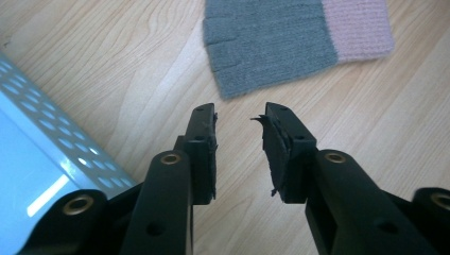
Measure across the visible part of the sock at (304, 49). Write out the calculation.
Real size ~ 15.0 cm
Edges: (207, 49), (392, 49)
Size in the image = 392 - 207 = 185 px
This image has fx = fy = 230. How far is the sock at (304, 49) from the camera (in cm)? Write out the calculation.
Distance = focal length * real size / size in the image = 230 * 15.0 / 185 = 18.6 cm
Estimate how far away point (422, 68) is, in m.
0.197
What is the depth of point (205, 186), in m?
0.084
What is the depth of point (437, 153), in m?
0.183
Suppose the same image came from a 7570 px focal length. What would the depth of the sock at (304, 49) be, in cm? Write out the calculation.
Distance = focal length * real size / size in the image = 7570 * 15.0 / 185 = 613.8 cm
